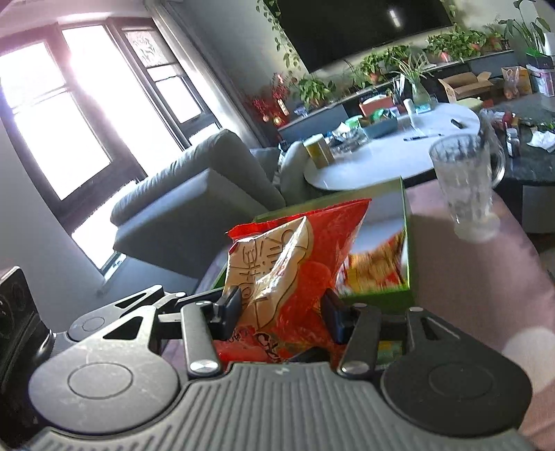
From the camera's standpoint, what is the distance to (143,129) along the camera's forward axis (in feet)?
5.056

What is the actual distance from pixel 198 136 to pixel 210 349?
220.4 cm

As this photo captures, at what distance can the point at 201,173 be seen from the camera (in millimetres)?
599

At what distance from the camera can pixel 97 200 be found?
3.567ft

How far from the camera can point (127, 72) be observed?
1437 mm

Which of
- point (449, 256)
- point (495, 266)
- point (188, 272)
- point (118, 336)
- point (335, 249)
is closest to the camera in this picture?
point (118, 336)

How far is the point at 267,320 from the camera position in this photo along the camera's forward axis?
0.379ft

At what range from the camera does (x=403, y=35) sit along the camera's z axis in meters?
1.625

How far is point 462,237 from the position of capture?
0.270m

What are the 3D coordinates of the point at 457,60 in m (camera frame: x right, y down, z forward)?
(1.543, -1.486, 1.468)

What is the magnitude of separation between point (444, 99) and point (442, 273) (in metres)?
2.214

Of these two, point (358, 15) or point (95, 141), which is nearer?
point (95, 141)

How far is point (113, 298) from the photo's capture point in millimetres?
974

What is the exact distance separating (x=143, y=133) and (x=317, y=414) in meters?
1.918

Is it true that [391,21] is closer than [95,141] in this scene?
No

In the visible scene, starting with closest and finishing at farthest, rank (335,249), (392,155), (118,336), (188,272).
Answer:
(118,336) < (335,249) < (392,155) < (188,272)

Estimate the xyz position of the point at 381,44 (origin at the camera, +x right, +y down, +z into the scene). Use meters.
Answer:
(0.902, -1.675, 1.740)

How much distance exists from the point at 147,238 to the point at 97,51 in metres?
1.674

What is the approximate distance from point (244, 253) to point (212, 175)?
1.624 ft

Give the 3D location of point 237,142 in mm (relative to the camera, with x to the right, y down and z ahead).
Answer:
(-116, -237, 660)

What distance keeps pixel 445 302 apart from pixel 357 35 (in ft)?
7.963

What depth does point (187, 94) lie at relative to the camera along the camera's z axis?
203.9 cm

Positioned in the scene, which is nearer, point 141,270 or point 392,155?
point 392,155
